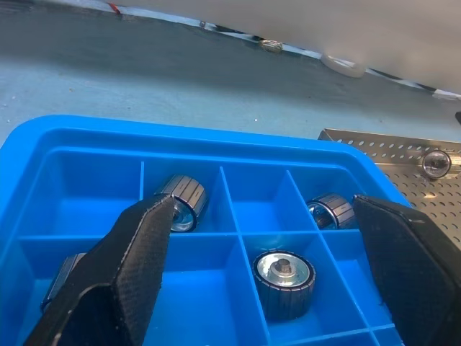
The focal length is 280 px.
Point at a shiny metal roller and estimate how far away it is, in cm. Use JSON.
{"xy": [189, 194], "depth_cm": 17.4}
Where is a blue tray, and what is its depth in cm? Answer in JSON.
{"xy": [73, 171], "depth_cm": 16.3}
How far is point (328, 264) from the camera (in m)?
0.16
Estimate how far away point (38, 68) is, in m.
0.30
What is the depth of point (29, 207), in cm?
12.7
